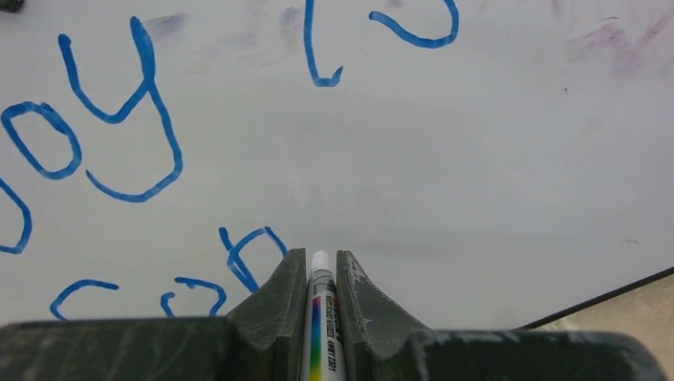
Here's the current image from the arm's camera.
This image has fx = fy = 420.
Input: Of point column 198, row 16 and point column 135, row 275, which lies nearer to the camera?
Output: It looks like point column 198, row 16 is nearer.
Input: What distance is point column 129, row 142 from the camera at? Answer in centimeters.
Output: It's 17 cm away.
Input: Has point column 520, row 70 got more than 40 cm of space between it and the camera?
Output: no
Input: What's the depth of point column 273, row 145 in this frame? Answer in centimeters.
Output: Maybe 18 cm.
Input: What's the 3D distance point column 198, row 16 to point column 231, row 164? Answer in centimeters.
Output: Close to 6 cm.
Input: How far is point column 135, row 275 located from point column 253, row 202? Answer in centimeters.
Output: I get 7 cm.
